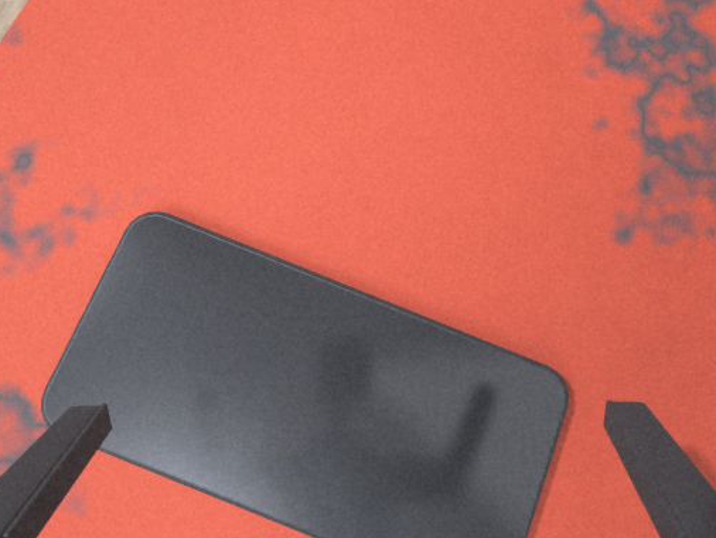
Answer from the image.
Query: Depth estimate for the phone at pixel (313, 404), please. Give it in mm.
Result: Roughly 185 millimetres.
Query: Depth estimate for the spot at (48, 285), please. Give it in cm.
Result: Its depth is about 19.7 centimetres.
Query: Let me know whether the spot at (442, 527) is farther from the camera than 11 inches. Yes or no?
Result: No
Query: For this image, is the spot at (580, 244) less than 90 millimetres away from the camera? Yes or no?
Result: No
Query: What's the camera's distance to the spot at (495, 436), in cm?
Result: Close to 18.4 centimetres.
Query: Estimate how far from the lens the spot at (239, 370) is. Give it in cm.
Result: I'd say 18.6 centimetres.
